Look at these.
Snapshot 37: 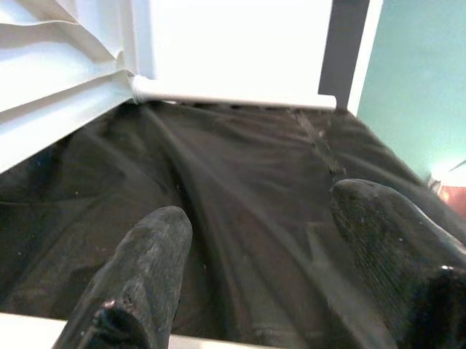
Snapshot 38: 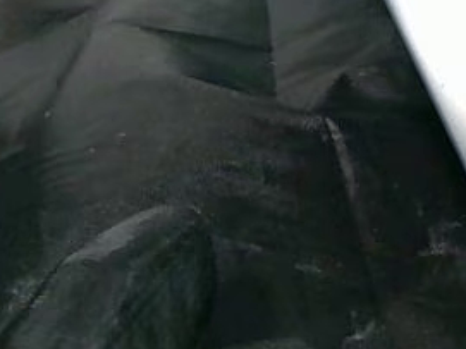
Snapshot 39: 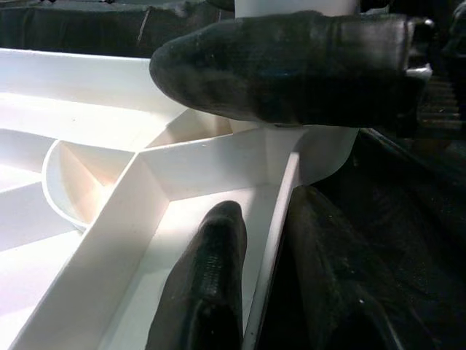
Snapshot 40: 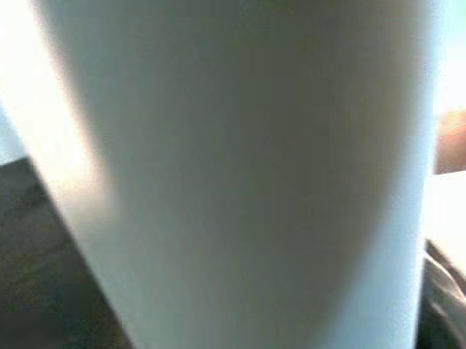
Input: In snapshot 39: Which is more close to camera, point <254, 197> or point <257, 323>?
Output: Between point <254, 197> and point <257, 323>, the one that comes first in depth is point <257, 323>.
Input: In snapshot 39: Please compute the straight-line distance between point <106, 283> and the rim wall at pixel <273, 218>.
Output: The segment joining point <106, 283> and the rim wall at pixel <273, 218> has a length of 7 cm.
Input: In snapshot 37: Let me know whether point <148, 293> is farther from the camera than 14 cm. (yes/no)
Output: no
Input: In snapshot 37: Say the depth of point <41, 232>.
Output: Point <41, 232> sits 23 cm from the camera.
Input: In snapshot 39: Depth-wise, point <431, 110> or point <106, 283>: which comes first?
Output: When point <431, 110> and point <106, 283> are compared by distance to the camera, the closer is point <431, 110>.
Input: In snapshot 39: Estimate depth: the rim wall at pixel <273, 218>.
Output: The camera's distance to the rim wall at pixel <273, 218> comes out to 9 cm.
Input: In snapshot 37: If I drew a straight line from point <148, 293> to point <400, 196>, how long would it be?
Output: A straight line from point <148, 293> to point <400, 196> would be 7 cm long.
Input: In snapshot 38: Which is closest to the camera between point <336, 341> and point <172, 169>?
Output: Comparing point <336, 341> with point <172, 169>, the nearer to the camera is point <336, 341>.
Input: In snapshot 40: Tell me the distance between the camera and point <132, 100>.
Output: Point <132, 100> lies at roughly 5 cm from the camera.
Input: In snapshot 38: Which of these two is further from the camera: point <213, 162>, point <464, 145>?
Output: Looking at point <213, 162> and point <464, 145>, the one further back is point <213, 162>.
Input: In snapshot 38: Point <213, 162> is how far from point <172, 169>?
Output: The distance separating point <172, 169> and point <213, 162> is roughly 1 cm.
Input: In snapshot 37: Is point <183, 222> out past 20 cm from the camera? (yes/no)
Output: no
